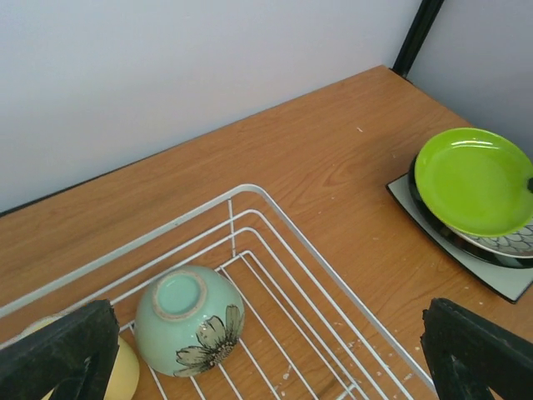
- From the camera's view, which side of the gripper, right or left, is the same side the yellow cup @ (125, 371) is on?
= left
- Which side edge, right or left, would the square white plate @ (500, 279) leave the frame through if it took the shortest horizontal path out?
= right
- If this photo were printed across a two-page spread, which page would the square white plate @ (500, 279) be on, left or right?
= right
